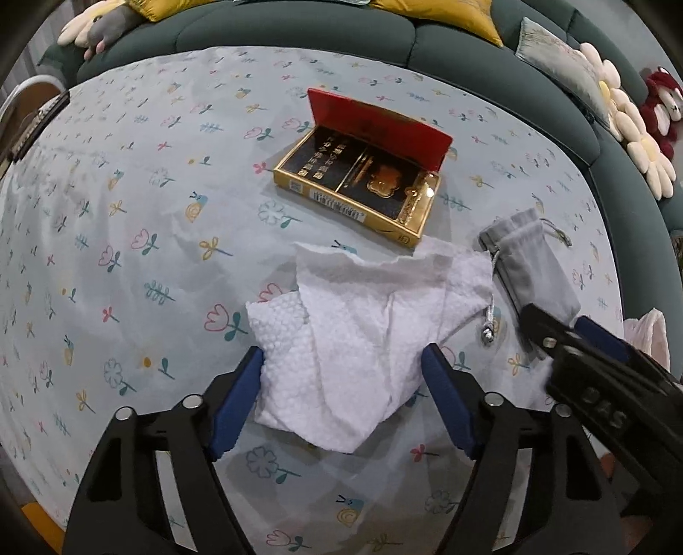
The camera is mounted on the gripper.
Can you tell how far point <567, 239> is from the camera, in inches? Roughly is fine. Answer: 7in
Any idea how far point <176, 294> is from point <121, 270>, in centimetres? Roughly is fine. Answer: 5cm
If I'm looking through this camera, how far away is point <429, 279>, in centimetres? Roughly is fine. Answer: 13cm
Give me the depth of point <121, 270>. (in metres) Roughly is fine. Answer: 0.12m
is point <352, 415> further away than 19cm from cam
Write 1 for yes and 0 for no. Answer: 0
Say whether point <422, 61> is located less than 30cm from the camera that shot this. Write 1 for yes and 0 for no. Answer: 0
